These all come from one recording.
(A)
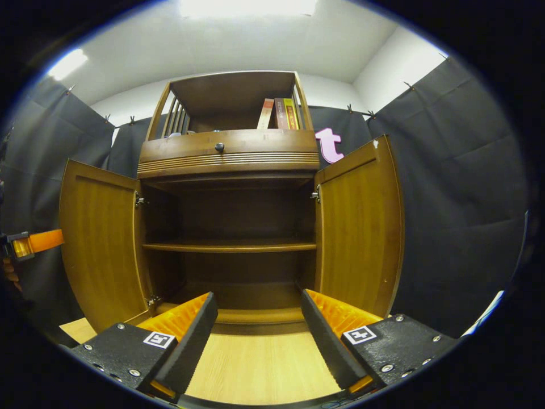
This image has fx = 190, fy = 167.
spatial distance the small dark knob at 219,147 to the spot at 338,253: 18 inches
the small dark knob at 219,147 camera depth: 19 inches
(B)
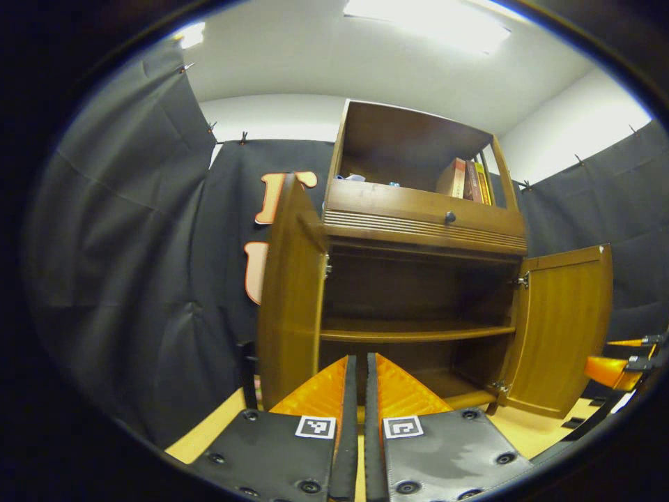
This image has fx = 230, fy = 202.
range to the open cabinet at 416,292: 32 inches
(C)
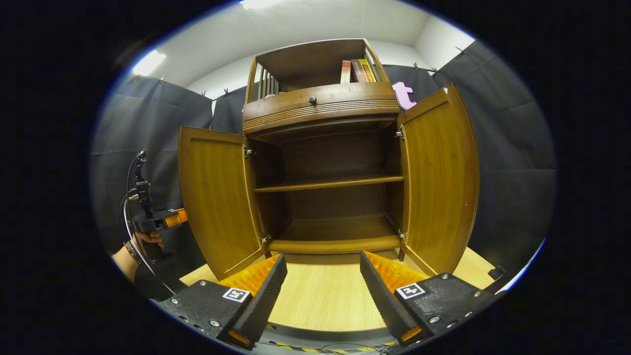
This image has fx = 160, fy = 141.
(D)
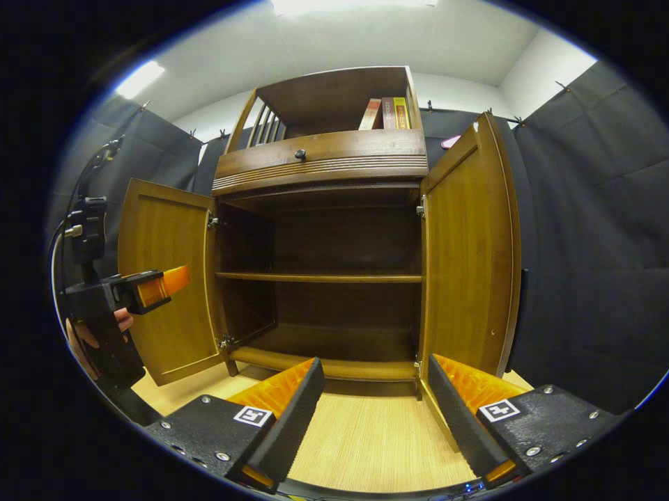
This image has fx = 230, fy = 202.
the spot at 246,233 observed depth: 30 inches
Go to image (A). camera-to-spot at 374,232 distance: 11 inches
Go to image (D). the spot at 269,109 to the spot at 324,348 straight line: 44 inches
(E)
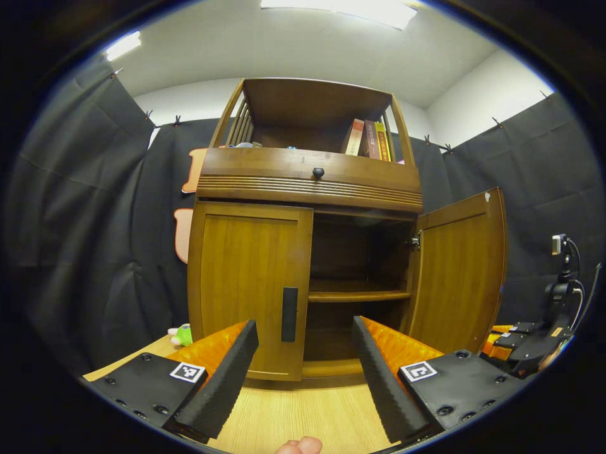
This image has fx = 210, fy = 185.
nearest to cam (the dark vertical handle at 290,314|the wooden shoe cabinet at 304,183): the dark vertical handle
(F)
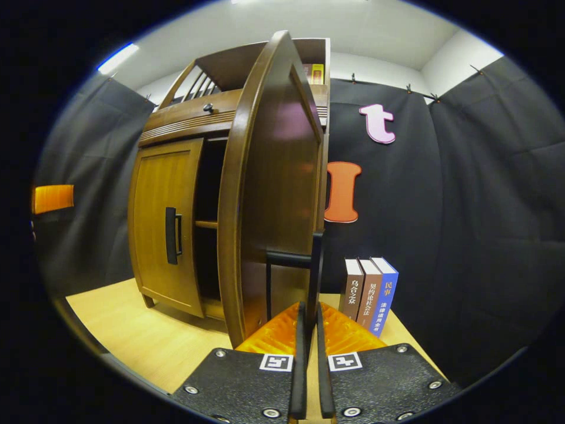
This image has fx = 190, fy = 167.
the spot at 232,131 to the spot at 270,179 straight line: 2 inches
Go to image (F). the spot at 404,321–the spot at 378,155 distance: 43 inches
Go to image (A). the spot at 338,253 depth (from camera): 16 inches
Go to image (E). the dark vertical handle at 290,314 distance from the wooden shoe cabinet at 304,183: 13 inches
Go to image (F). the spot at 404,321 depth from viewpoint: 29 inches
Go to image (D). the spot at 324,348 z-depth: 27 inches
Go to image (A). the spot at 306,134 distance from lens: 21 inches
